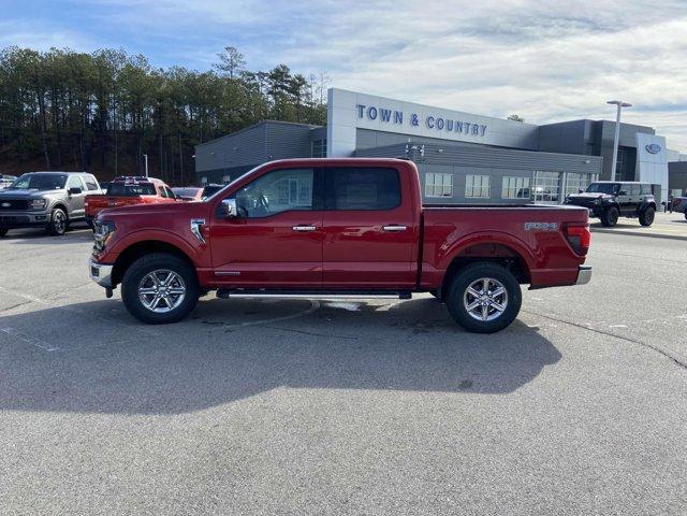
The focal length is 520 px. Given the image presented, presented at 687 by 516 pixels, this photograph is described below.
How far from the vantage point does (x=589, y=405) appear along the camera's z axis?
4160mm

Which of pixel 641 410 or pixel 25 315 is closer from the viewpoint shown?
pixel 641 410

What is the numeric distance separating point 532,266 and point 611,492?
3569mm

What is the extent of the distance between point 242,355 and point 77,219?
14406mm

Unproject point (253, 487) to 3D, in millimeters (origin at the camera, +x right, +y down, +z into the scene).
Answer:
(-512, 1309, 2957)

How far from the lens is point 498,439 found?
3574 mm

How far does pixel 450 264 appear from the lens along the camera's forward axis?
20.8 feet

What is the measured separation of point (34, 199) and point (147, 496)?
50.0ft

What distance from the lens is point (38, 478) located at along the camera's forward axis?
3.01 meters

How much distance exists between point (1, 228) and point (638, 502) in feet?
58.0

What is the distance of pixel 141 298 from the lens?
20.6ft

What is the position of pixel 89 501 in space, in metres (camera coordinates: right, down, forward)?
(-1.37, 1.32, 2.80)

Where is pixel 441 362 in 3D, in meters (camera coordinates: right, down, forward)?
(0.97, 1.04, 5.14)

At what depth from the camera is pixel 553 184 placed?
160 ft

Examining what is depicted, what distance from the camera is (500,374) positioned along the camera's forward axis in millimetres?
4844

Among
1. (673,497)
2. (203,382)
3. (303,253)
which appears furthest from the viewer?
(303,253)

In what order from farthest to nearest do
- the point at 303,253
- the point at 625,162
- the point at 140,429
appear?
the point at 625,162, the point at 303,253, the point at 140,429

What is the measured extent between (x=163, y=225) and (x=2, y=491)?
3724 millimetres

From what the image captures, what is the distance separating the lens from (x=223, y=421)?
12.4 ft

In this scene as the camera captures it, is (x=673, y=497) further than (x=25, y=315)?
No

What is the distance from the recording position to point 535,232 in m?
6.14

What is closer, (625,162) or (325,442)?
(325,442)

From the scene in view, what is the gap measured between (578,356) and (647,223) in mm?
23346
